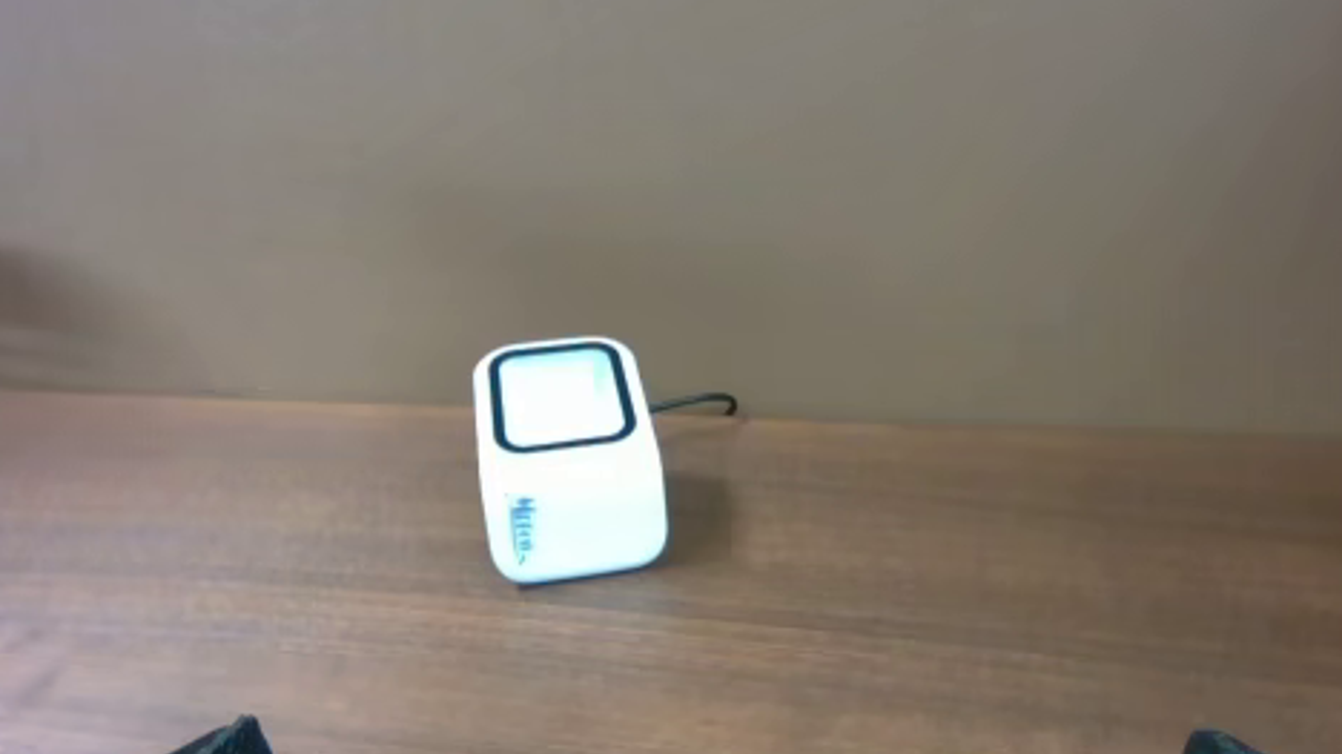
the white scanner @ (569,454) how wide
approx. 3 inches
